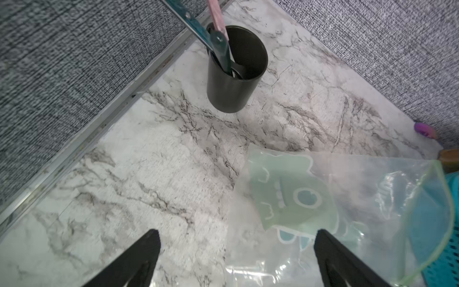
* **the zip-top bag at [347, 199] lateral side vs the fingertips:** right
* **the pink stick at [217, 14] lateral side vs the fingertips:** left
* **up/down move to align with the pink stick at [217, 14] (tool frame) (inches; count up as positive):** 5.3
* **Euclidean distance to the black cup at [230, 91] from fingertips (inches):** 7.3
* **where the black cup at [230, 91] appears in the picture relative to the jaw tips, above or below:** above
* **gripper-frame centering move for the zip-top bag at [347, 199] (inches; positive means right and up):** 8.8, -5.6
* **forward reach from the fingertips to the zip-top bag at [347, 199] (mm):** 177
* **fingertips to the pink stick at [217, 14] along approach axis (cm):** 18.3
